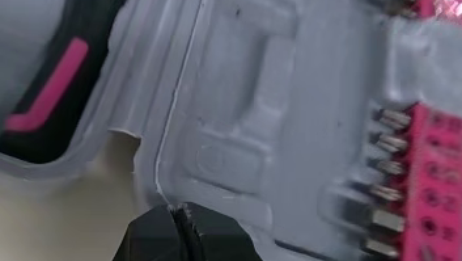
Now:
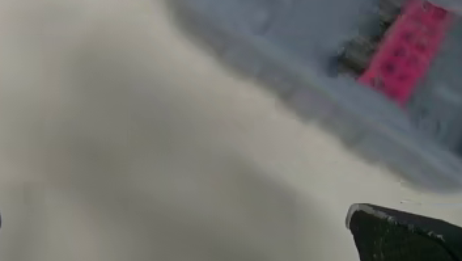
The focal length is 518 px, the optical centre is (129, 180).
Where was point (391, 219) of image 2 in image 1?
on the gripper
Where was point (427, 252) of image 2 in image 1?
on the gripper
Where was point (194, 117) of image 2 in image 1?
out of view
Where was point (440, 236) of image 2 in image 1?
on the gripper
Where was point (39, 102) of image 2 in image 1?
out of view
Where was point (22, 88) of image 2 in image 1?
out of view
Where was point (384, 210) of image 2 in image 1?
on the gripper
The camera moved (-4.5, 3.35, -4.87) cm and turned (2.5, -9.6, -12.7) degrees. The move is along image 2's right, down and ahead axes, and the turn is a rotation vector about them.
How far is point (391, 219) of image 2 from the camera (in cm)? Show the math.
Same point in image 1: it moves with the camera, so can't triangulate
Estimated depth ~ 8.9 cm
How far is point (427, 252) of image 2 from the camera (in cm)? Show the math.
Same point in image 1: it moves with the camera, so can't triangulate
Estimated depth ~ 7.7 cm
